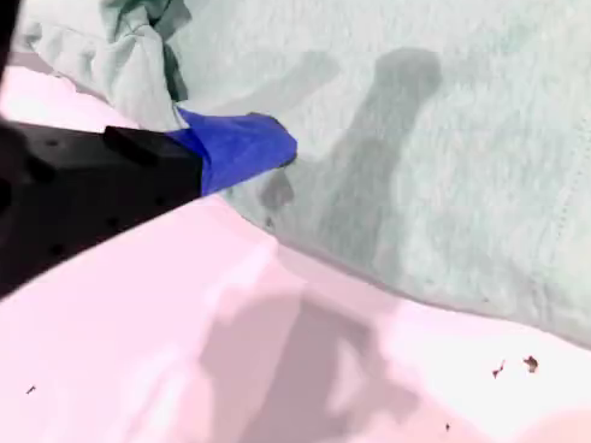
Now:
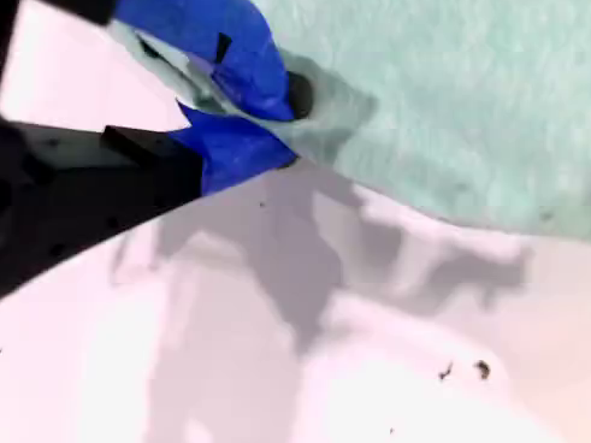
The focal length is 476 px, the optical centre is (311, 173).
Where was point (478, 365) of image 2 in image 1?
[527, 357]
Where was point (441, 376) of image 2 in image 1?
[494, 370]
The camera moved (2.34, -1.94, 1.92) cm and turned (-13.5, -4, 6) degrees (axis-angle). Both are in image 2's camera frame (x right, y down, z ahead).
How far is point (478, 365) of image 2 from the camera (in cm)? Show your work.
In image 1: (527, 357)
Lens distortion: small
Without the rotation = (527, 357) rotated by (13.5, 4, -6) degrees = (567, 217)
Disparity in y = 217 − 365 = -148 px
Pixels from centre = 217 − 173 = 44 px
Depth = (focal length × move down − pixels from centre × move ahead) ÷ disparity = (476 × (-1.94) − 44 × 1.92) ÷ (-148) = (-923.44 − 84.48) ÷ (-148) = -1007.92 ÷ (-148) = 6.8 cm
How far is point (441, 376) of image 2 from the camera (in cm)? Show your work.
In image 1: (494, 370)
Lens distortion: small
Without the rotation = (494, 370) rotated by (13.5, 4, -6) degrees = (534, 232)
Disparity in y = 232 − 376 = -144 px
Pixels from centre = 232 − 173 = 59 px
Depth = (focal length × move down − pixels from centre × move ahead) ÷ disparity = (476 × (-1.94) − 59 × 1.92) ÷ (-144) = (-923.44 − 113.28) ÷ (-144) = -1036.72 ÷ (-144) = 7.2 cm
